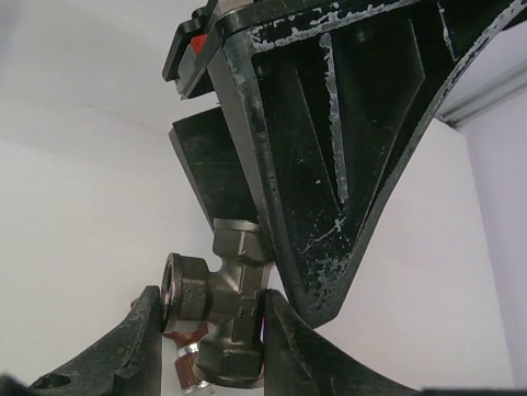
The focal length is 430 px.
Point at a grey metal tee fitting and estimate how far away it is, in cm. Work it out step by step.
Location: (225, 298)
Opposite edges: (206, 380), (222, 219)
Size in the image = √((222 − 206)² + (380 − 219)²) = 162 px
Real size ≈ 5.3 cm
Distance from the camera = focal length × real size / size in the image = 430 × 5.3 / 162 = 14.1 cm
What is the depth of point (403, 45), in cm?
11.7
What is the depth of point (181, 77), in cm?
14.8
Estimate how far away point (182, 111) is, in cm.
40.1
